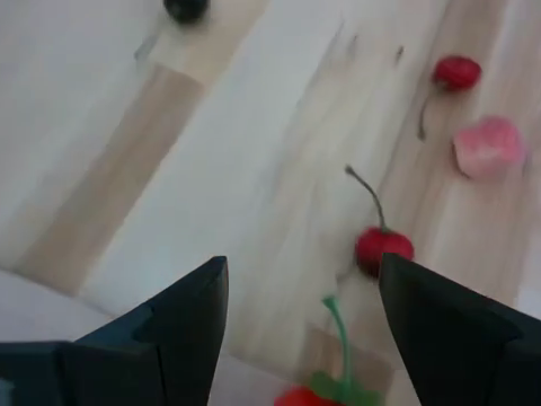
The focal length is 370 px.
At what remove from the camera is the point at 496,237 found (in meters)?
0.175

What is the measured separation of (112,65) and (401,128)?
152mm

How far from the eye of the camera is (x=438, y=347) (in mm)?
75

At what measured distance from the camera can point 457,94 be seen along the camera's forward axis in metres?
0.202

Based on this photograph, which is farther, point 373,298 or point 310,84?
point 310,84

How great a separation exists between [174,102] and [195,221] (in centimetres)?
6.3

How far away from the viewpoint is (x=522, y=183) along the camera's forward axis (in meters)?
0.187

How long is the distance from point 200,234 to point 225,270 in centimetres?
6.2

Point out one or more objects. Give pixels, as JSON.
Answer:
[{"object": "cherry", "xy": [383, 245]}]

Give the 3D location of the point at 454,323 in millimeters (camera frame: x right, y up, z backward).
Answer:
(35, -23, -69)

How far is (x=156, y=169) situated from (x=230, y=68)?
0.068m

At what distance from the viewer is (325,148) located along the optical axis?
18.1 cm

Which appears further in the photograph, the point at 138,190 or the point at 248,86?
the point at 248,86

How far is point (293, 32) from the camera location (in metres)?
0.204

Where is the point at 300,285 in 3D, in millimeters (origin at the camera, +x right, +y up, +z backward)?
(13, -36, -157)

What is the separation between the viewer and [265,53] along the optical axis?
0.197 m

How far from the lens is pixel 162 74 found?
7.32 inches

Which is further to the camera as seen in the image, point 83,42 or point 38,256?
point 83,42
